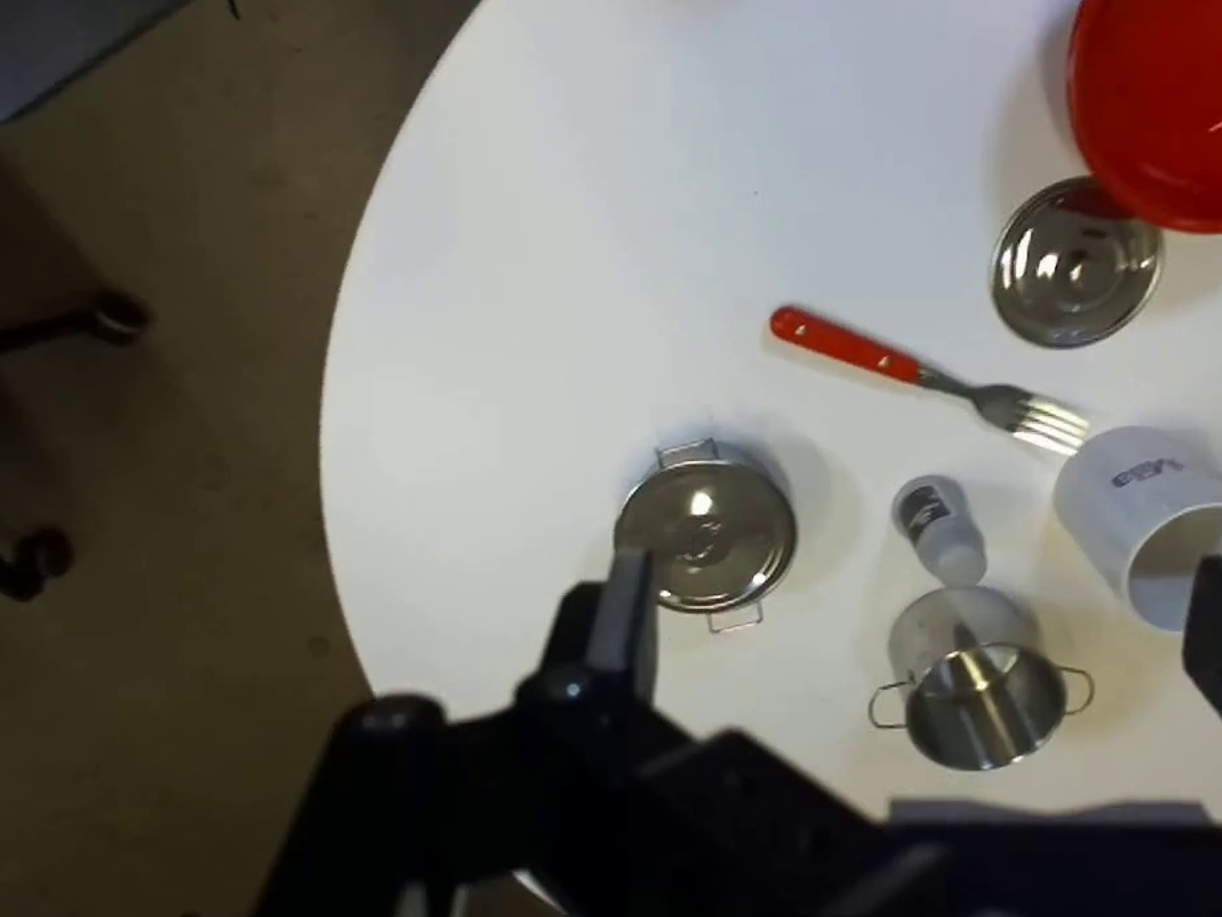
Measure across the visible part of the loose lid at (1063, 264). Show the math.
True span ≈ 9.0 cm
Endpoints: (1008, 222), (1133, 317)
Apparent span = sqrt((1133 - 1008)^2 + (317 - 222)^2) = 157 px
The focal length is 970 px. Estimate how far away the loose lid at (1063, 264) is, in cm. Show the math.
Depth = focal length * true span / apparent span = 970 * 9.0 / 157 = 55.6 cm
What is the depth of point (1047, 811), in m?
0.707
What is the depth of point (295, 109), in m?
1.188
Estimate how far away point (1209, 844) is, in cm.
9.4
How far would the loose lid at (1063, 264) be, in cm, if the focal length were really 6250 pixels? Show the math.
Depth = focal length * true span / apparent span = 6250 * 9.0 / 157 = 358.3 cm
